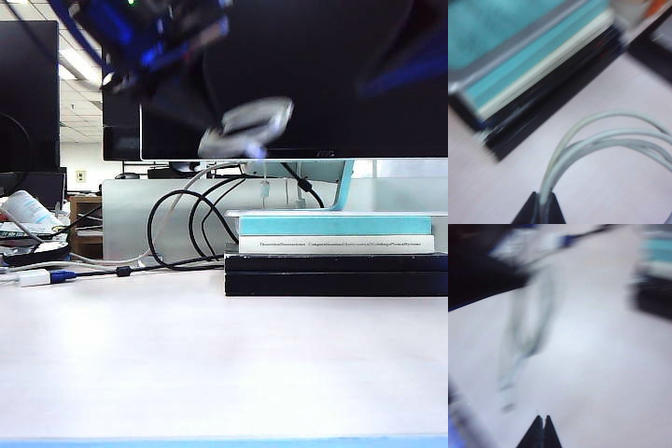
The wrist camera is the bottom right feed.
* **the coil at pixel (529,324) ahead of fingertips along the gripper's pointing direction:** 13.4 inches
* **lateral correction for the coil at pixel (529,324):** left
